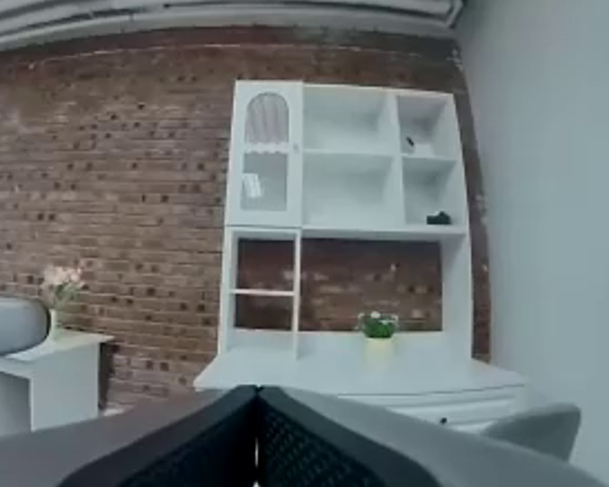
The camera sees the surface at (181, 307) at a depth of 1.503 meters.
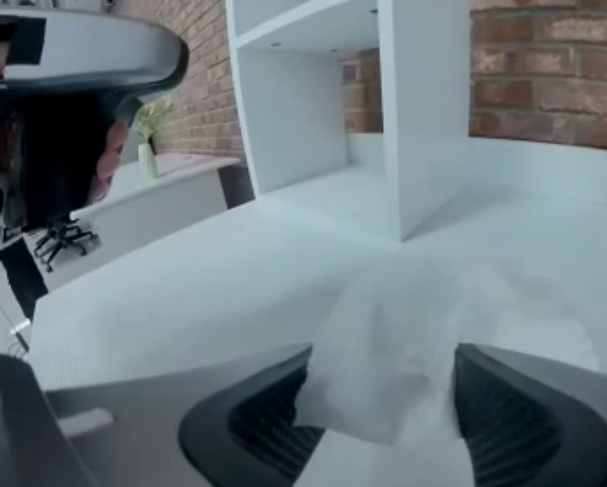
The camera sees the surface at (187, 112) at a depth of 1.360 meters.
